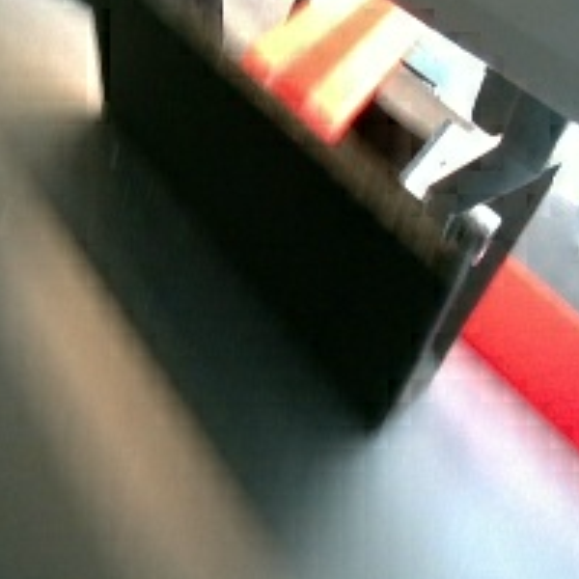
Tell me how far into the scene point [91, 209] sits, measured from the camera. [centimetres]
10.2 cm

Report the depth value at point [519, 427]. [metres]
0.234 m

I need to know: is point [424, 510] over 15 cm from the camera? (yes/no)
No

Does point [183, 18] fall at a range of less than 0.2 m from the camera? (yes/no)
Yes

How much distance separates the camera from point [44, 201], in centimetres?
9.1 cm

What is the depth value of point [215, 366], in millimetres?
90 mm

